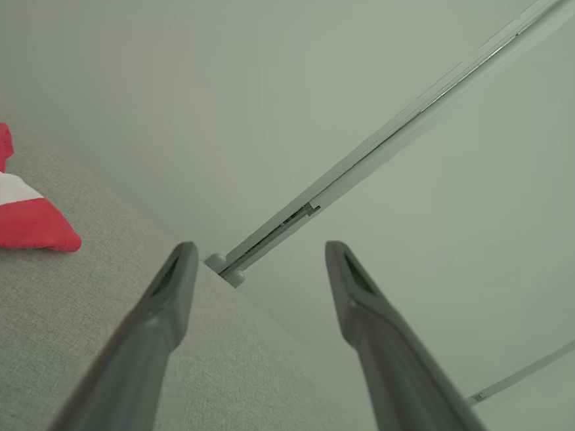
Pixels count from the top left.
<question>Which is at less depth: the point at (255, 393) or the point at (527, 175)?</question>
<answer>the point at (255, 393)</answer>
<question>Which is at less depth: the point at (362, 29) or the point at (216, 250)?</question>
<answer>the point at (362, 29)</answer>
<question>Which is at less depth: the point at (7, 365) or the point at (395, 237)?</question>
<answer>the point at (7, 365)</answer>
